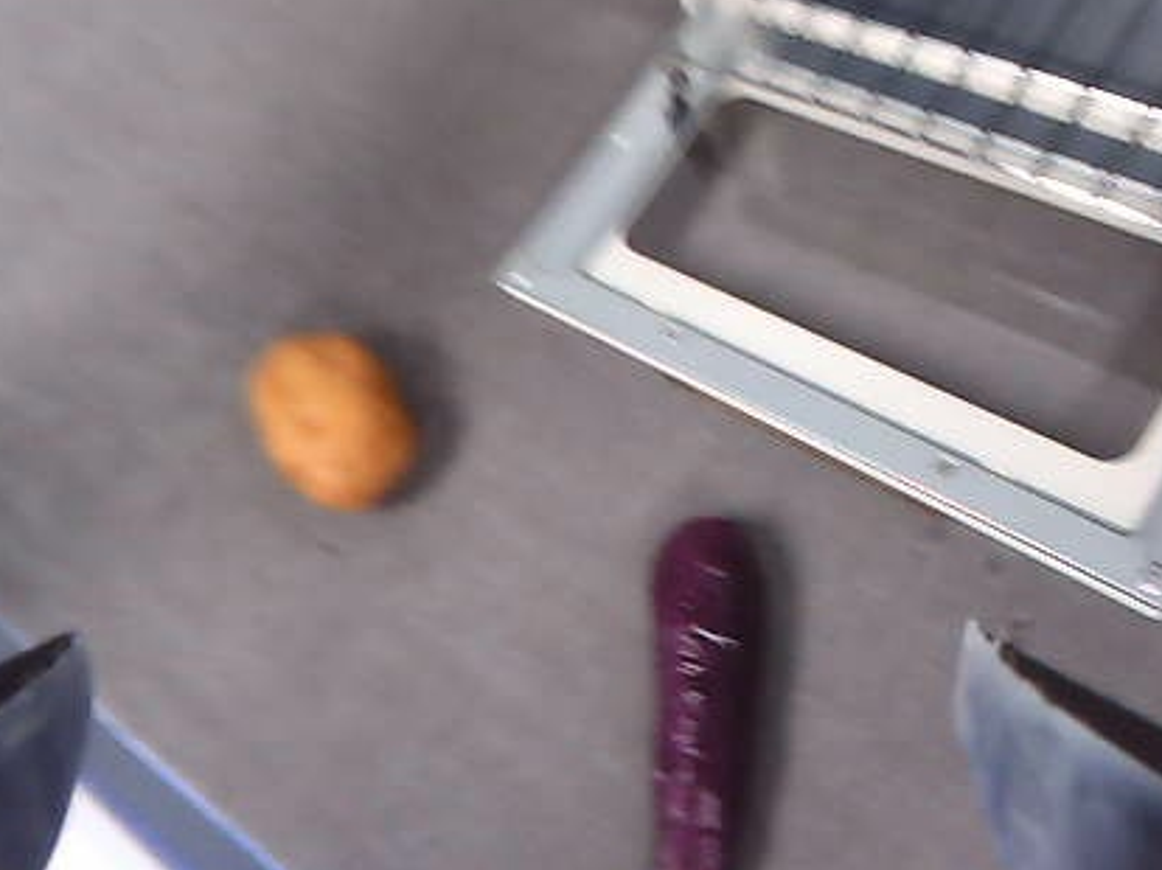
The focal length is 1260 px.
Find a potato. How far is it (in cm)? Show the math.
Location: (329, 411)
Edges: (265, 351), (396, 482)
Span in pixels = √((396 - 265)² + (482 - 351)²) = 185 px
True span ≈ 8.4 cm
Distance = focal length · true span / span in pixels = 1260 · 8.4 / 185 = 57.2 cm
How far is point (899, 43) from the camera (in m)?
0.518
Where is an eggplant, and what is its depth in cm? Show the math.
Location: (708, 579)
Edges: (658, 752), (750, 754)
Span in pixels = √((750 - 658)² + (754 - 752)²) = 92 px
True span ≈ 3.6 cm
Distance = focal length · true span / span in pixels = 1260 · 3.6 / 92 = 49.3 cm
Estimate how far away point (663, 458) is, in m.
0.536
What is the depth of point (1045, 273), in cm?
51.4
